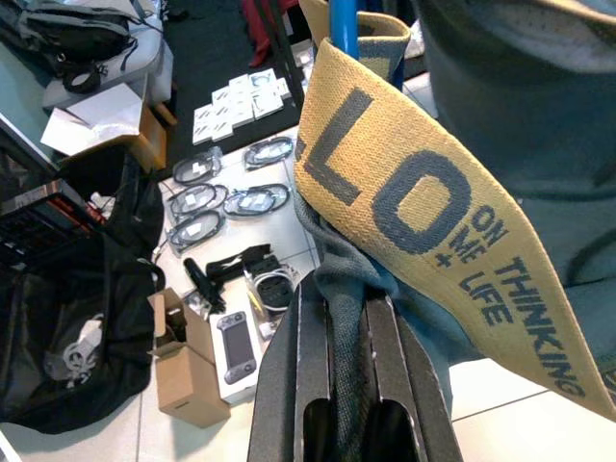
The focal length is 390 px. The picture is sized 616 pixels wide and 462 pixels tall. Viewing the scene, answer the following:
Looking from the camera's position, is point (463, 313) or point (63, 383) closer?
point (463, 313)

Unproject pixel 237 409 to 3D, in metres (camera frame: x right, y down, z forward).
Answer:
(-0.172, 0.430, 0.916)

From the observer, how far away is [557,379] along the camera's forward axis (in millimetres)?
90

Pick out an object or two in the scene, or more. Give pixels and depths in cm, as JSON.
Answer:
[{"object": "small brown cardboard box", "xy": [182, 370], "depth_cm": 82.1}]

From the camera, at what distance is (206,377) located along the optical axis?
87.8 centimetres

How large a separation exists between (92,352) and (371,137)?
3.860 ft

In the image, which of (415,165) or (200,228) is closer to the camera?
(415,165)

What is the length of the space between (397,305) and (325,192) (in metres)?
0.04

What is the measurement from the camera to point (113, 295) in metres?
1.00

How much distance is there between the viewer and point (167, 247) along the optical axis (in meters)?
1.28

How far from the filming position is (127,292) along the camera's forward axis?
1.06 meters

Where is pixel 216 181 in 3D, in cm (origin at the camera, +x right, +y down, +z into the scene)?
(-35.0, -17.5, 144.9)

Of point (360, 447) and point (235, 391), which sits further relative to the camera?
point (235, 391)

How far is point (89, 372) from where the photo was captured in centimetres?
100.0

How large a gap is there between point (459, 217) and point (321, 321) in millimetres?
35

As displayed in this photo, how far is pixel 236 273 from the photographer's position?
1125mm

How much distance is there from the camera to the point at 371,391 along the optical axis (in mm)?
68

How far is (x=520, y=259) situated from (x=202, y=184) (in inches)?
57.07
